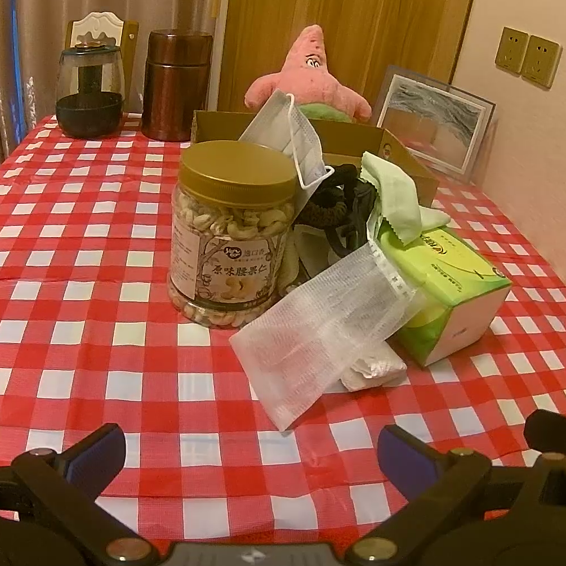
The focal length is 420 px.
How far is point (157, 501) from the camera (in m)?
0.244
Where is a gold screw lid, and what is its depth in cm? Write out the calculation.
Pixel: (237, 170)
Edges: (179, 170), (296, 178)
Apparent size = √((296 - 179)² + (178 - 170)²) = 117 px
Physical size ≈ 8.7 cm
Distance from the camera = focal length · physical size / apparent size = 420 · 8.7 / 117 = 31.2 cm
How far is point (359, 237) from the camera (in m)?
0.339
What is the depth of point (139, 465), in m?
0.261
